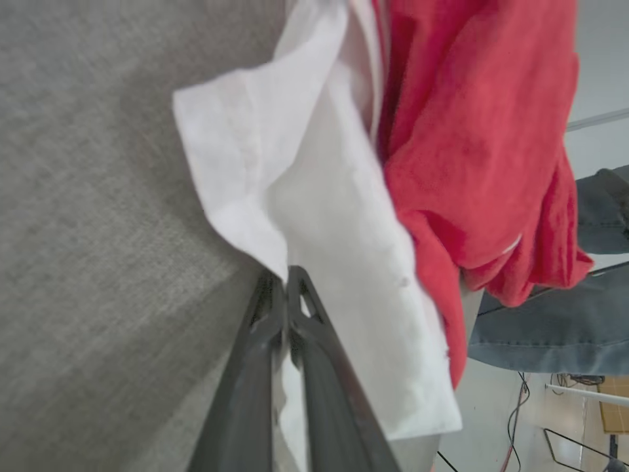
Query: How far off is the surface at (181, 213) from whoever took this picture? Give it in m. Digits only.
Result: 0.090
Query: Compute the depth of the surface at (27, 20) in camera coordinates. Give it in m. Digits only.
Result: 0.067
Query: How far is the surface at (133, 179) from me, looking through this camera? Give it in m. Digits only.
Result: 0.081
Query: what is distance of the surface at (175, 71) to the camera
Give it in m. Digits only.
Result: 0.090
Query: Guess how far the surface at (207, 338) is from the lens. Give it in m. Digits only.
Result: 0.094
